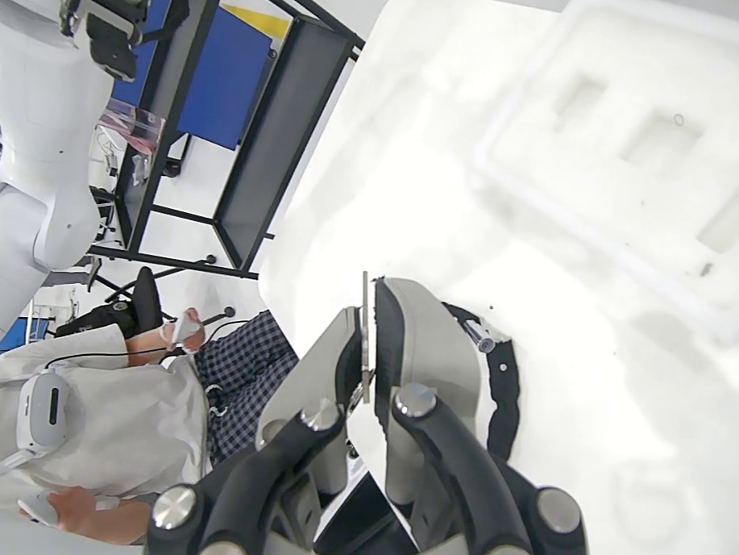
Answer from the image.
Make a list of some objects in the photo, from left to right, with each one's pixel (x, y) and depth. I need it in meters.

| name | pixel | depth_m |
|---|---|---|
| blue panel | [234, 56] | 1.693 |
| black strap | [504, 371] | 0.415 |

